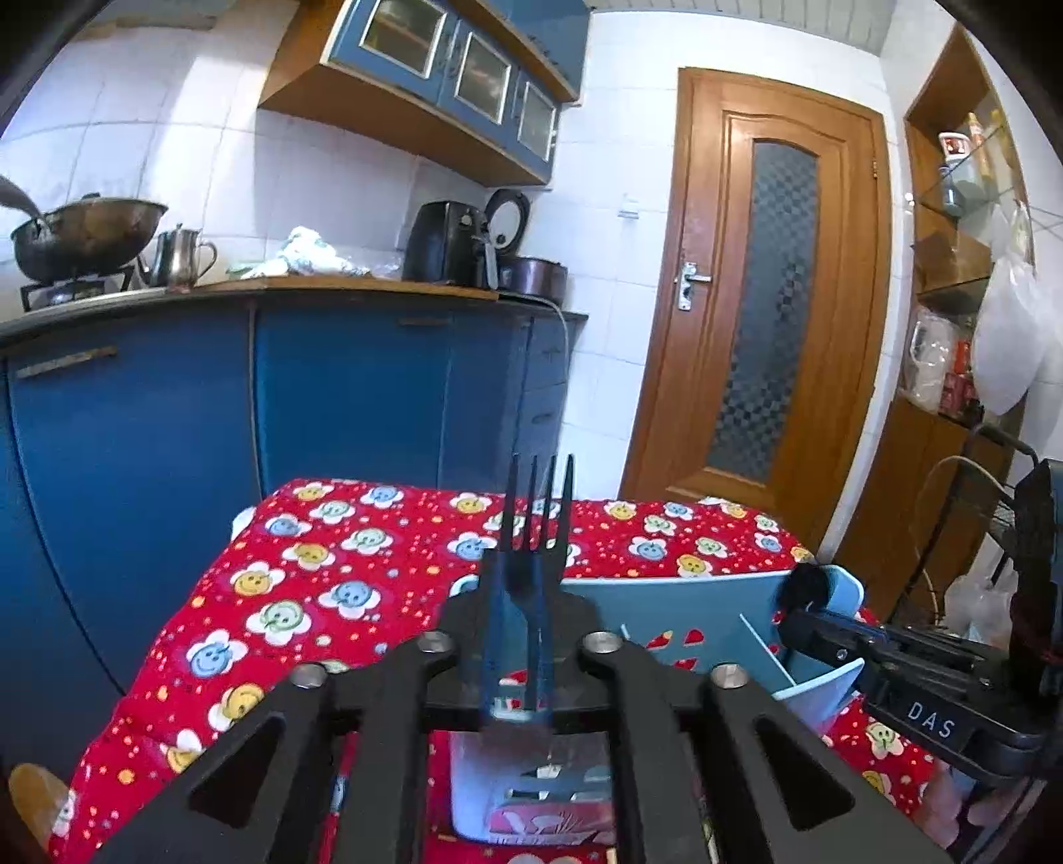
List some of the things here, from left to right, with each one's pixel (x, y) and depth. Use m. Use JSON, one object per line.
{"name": "blue wall cabinet", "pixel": [352, 391], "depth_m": 0.676}
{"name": "black air fryer", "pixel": [447, 239], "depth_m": 1.033}
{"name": "blue wall cabinet", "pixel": [488, 361], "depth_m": 1.047}
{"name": "blue wall cabinet", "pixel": [533, 123], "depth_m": 1.153}
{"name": "light blue plastic basket", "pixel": [699, 624], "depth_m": 0.156}
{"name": "wooden door", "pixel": [757, 389], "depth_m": 1.271}

